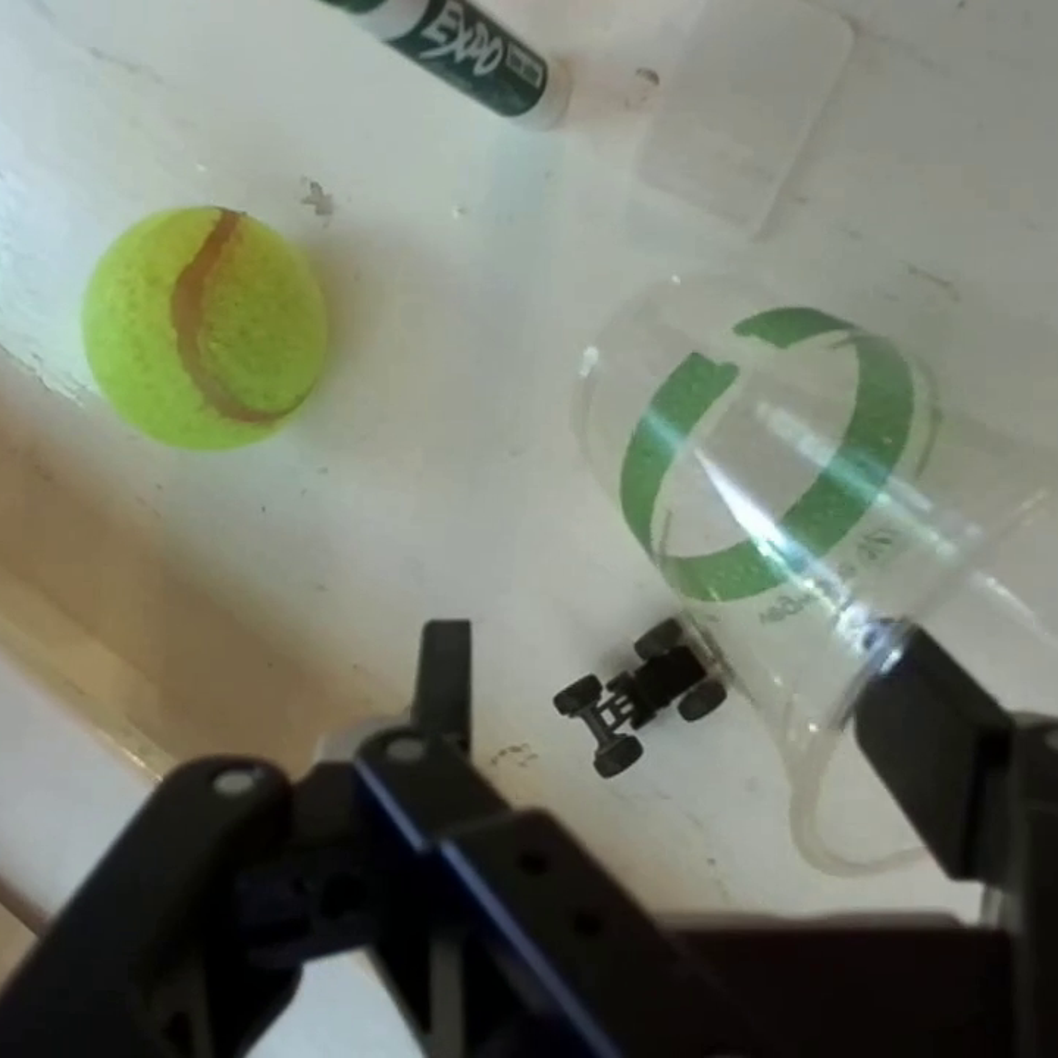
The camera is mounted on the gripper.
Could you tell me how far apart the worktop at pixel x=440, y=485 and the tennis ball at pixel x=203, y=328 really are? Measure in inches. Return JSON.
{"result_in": 3.1}
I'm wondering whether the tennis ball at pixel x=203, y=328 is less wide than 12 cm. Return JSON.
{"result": true}
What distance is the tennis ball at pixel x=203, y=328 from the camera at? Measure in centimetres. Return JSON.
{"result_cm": 25.8}
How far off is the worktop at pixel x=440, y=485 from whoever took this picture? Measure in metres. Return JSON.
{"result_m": 0.303}
